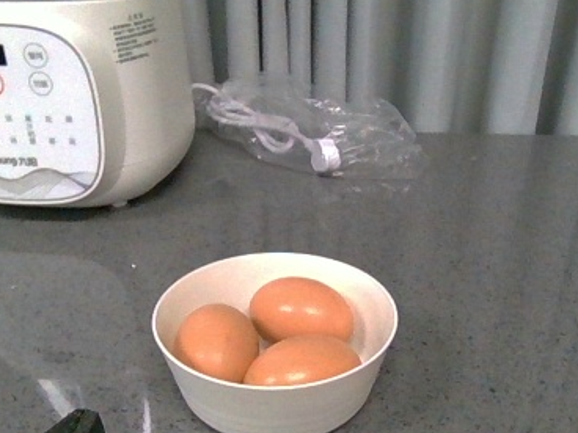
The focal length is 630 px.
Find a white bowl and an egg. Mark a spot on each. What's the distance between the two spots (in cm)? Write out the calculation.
White bowl: pixel (250, 413), depth ≈ 27.1 cm
Egg: pixel (305, 358), depth ≈ 27.7 cm
Gap across the image ≈ 3.3 cm
Depth gap = 27.7 - 27.1 = 0.6 cm
Straight-line distance = √(gap across the image² + depth gap²) = √(3.3² + 0.6²) = 3.4 cm
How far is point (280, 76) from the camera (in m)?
0.685
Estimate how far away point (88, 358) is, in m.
0.346
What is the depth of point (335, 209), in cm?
52.7
